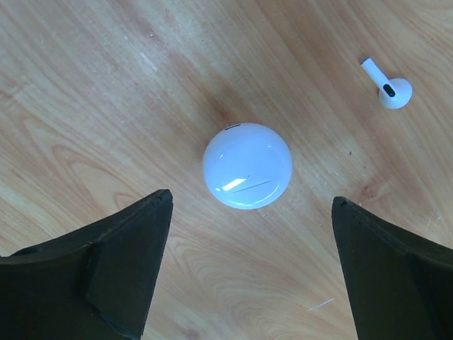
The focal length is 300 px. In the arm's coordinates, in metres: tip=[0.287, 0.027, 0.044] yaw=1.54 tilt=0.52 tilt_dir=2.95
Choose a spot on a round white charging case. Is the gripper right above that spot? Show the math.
Round white charging case: at (247, 158)
Where the gripper would land: (247, 190)
Offset right in the picture ≈ 0.000 m
Offset up in the picture ≈ 0.019 m
Picture right, in the arm's axes = (cos(yaw), sin(yaw)) = (cos(1.54), sin(1.54)) = (0.031, 1.000)
Picture up, in the arm's axes = (-sin(yaw), cos(yaw)) = (-1.000, 0.031)
Move = offset right × picture right + offset up × picture up = 0.000 × (0.031, 1.000) + 0.019 × (-1.000, 0.031) = (-0.019, 0.001) m
Target = tip + move = (0.287, 0.027) + (-0.019, 0.001) = (0.268, 0.028) m
Length of the move = √((-0.019)² + 0.001²) = 0.019 m
Lined up (within 0.02 m)? 0.019 < 0.02, so yes
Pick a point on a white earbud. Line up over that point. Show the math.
White earbud: at (395, 91)
Where the gripper would land: (247, 190)
Offset right in the picture ≈ 0.076 m
Offset up in the picture ≈ 0.052 m
Picture right, in the arm's axes = (cos(yaw), sin(yaw)) = (cos(1.54), sin(1.54)) = (0.031, 1.000)
Picture up, in the arm's axes = (-sin(yaw), cos(yaw)) = (-1.000, 0.031)
Move = offset right × picture right + offset up × picture up = 0.076 × (0.031, 1.000) + 0.052 × (-1.000, 0.031) = (-0.050, 0.078) m
Target = tip + move = (0.287, 0.027) + (-0.050, 0.078) = (0.237, 0.105) m
Length of the move = √((-0.050)² + 0.078²) = 0.093 m
Lined up already (within 0.02 m)? 0.093 ≥ 0.02, so no
